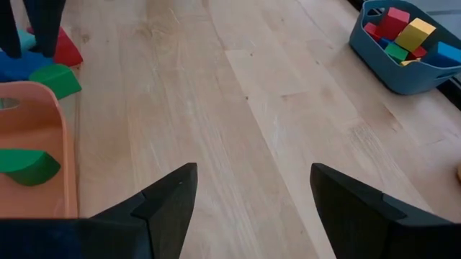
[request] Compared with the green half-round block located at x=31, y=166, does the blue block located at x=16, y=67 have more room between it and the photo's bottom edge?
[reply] Yes
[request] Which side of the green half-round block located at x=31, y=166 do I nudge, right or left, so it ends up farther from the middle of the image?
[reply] Right
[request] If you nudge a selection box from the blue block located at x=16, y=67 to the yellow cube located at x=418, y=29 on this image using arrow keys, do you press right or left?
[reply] Right
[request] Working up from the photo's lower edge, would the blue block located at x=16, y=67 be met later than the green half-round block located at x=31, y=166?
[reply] Yes
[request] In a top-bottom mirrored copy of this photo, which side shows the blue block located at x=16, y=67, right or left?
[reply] Left
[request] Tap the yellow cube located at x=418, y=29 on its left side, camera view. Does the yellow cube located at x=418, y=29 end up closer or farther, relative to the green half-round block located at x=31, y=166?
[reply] Farther
